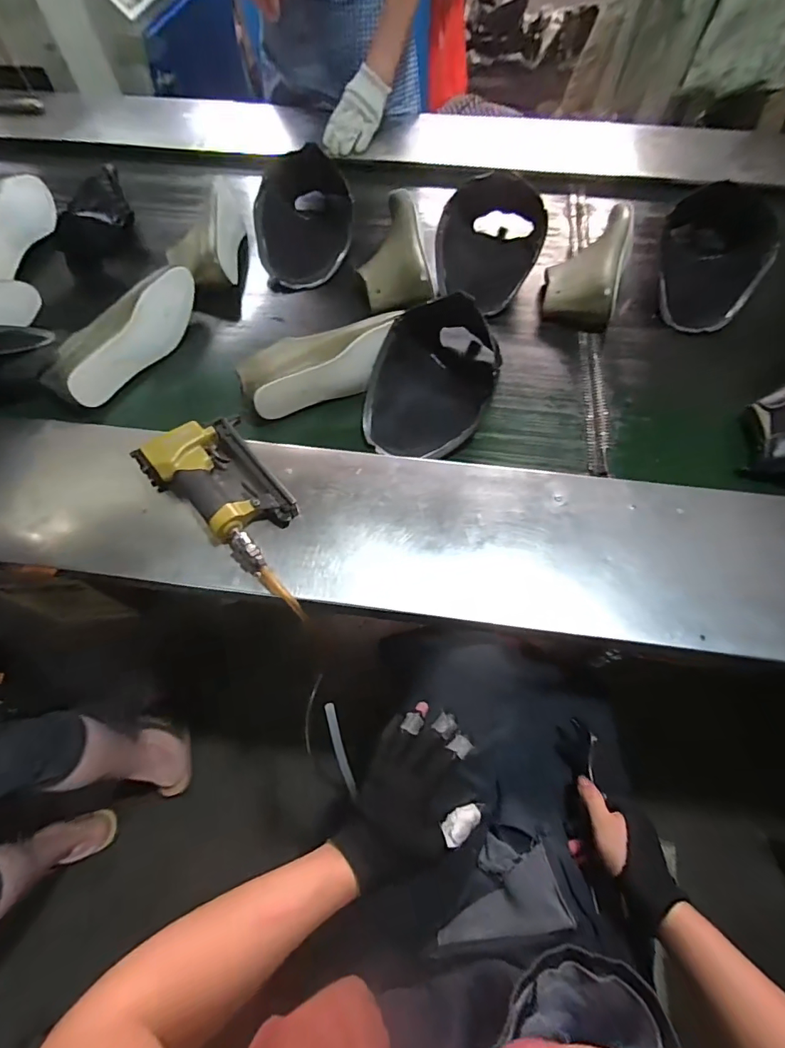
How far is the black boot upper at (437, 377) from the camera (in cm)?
70.5
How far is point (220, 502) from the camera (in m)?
0.581
